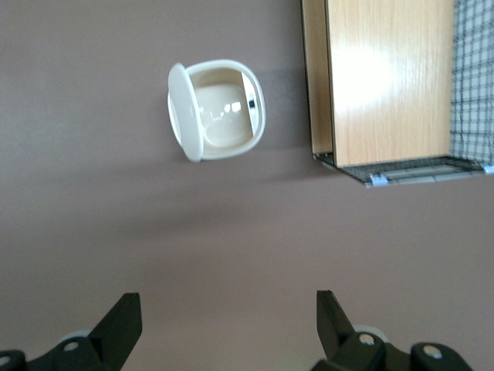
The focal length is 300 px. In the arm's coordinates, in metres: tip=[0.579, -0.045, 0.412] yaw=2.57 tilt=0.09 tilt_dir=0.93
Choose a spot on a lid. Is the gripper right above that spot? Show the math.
Lid: pixel (183, 113)
Going straight down, the gripper lands at: (247, 166)
Offset right in the image ≈ -0.080 m
Offset up in the image ≈ 0.096 m
Image right, in the arm's axes = (cos(yaw), sin(yaw)) = (cos(2.57), sin(2.57)) = (-0.841, 0.541)
Image up, in the arm's axes = (-sin(yaw), cos(yaw)) = (-0.541, -0.841)
Move = offset right × image right + offset up × image up = -0.080 × (-0.841, 0.541) + 0.096 × (-0.541, -0.841) = (0.015, -0.124) m
Goal = tip + move = (0.579, -0.045) + (0.015, -0.124) = (0.594, -0.169) m
Distance to move = √(0.015² + (-0.124)²) = 0.125 m
Lined up (within 0.02 m)? 0.125 ≥ 0.02, so no
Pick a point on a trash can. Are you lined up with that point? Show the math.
Trash can: pixel (217, 111)
Going straight down, the gripper lands at: (247, 166)
Offset right in the image ≈ -0.052 m
Offset up in the image ≈ 0.102 m
Image right, in the arm's axes = (cos(yaw), sin(yaw)) = (cos(2.57), sin(2.57)) = (-0.841, 0.541)
Image up, in the arm's axes = (-sin(yaw), cos(yaw)) = (-0.541, -0.841)
Move = offset right × image right + offset up × image up = -0.052 × (-0.841, 0.541) + 0.102 × (-0.541, -0.841) = (-0.011, -0.114) m
Goal = tip + move = (0.579, -0.045) + (-0.011, -0.114) = (0.568, -0.159) m
Distance to move = √((-0.011)² + (-0.114)²) = 0.115 m
Lined up (within 0.02 m)? 0.115 ≥ 0.02, so no
